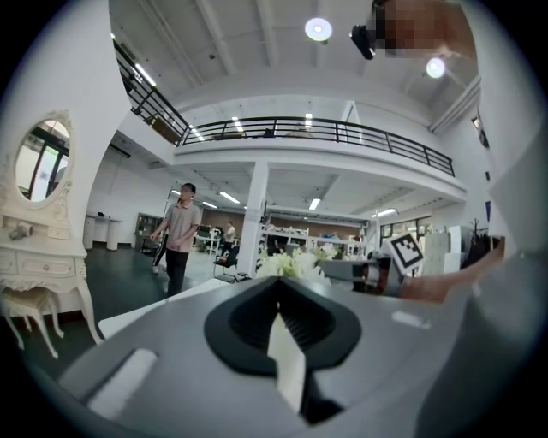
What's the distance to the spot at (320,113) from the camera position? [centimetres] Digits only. 442.0
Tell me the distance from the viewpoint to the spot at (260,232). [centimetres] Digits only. 211.1
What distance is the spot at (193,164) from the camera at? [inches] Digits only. 101.2
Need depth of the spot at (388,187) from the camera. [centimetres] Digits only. 270.7
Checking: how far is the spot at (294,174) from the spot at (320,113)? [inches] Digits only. 149.9
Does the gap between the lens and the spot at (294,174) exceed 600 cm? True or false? False.
